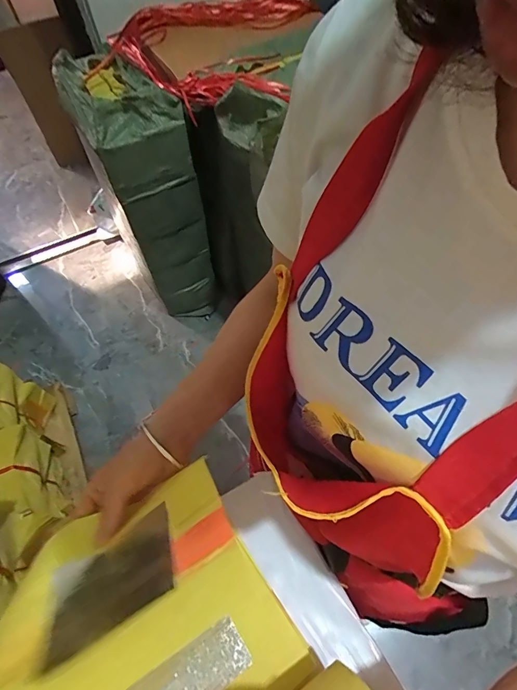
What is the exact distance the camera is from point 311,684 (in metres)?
0.28

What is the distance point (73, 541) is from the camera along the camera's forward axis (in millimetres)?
331

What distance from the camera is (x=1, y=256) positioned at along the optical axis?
212.8cm

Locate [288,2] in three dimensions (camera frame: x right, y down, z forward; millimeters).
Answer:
(107, -1223, 1356)

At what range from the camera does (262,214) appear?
0.34 meters

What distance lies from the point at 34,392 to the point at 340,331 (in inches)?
51.99

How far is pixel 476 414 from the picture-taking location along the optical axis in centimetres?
16.4

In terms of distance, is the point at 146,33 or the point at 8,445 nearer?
the point at 8,445

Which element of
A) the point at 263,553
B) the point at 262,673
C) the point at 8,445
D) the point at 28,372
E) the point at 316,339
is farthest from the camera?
the point at 28,372

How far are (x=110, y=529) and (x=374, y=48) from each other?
38.9 centimetres

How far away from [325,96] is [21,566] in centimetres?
100.0

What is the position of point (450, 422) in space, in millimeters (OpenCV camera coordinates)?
(86, 35, 170)

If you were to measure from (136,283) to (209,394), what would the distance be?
1.65 metres

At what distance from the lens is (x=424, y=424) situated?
175 millimetres

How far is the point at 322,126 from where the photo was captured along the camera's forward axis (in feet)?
0.70

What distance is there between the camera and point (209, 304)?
168.3 centimetres

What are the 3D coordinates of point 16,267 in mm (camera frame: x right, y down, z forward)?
(-1300, -417, 2039)

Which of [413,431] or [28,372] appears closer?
[413,431]

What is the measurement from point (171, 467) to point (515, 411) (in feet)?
0.93

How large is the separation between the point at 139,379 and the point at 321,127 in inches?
57.23

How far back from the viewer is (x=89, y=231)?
2167 millimetres

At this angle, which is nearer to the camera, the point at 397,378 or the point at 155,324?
the point at 397,378

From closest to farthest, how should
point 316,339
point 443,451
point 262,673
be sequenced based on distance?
point 443,451 → point 316,339 → point 262,673
